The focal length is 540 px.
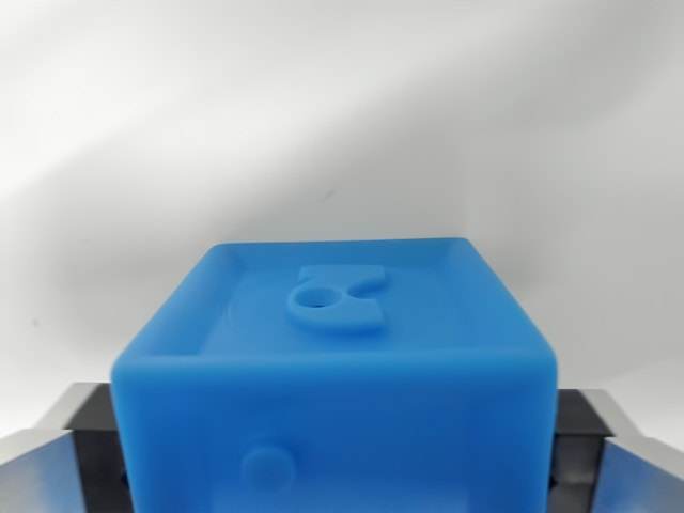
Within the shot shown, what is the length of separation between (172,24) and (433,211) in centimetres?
6.0

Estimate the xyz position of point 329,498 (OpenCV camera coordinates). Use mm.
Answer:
(-3, 33, 74)

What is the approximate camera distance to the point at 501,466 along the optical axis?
0.074m

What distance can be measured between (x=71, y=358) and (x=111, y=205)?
1.46 inches

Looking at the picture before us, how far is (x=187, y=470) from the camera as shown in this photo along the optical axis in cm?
7.3

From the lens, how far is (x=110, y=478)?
8.6 centimetres

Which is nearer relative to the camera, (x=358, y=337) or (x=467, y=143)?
(x=358, y=337)

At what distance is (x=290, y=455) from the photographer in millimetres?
71

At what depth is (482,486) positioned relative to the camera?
2.95 inches

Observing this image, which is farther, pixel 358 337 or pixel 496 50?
pixel 496 50

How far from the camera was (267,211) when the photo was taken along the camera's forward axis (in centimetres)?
11.0

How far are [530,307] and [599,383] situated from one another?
25 millimetres

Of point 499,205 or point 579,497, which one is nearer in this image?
point 579,497

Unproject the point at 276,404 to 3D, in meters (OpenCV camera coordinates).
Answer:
(-0.010, 0.019, 0.070)

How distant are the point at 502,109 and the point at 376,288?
4.2cm

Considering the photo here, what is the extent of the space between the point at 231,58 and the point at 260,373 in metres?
0.062

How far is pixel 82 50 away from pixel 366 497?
92 millimetres

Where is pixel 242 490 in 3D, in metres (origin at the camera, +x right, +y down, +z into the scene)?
(-0.015, 0.031, 0.074)

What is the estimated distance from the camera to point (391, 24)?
99 millimetres

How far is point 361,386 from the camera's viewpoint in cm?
6.9

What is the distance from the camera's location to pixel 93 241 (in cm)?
11.2
